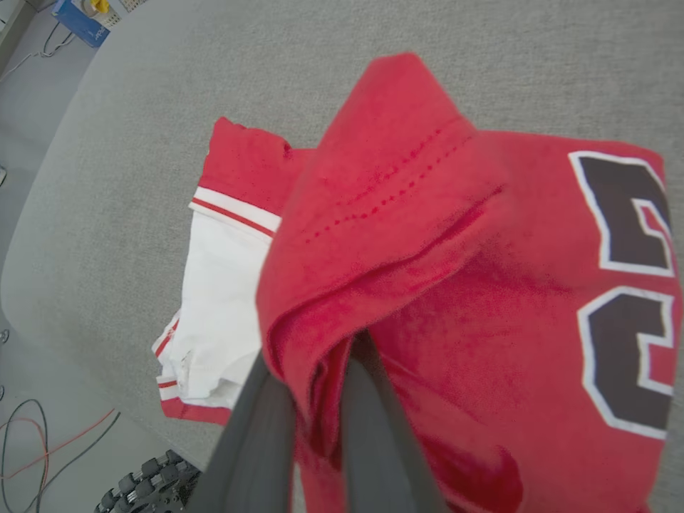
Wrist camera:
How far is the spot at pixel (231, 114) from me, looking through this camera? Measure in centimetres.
Close to 27.0 centimetres.

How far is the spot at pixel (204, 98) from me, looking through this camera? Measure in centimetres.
Close to 29.2 centimetres.

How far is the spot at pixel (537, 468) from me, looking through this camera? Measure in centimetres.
Close to 12.8 centimetres.

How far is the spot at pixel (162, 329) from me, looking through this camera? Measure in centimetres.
Close to 24.7 centimetres.

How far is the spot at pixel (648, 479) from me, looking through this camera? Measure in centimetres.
Close to 12.5 centimetres.

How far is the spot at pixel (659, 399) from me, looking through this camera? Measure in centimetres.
Close to 13.1 centimetres.

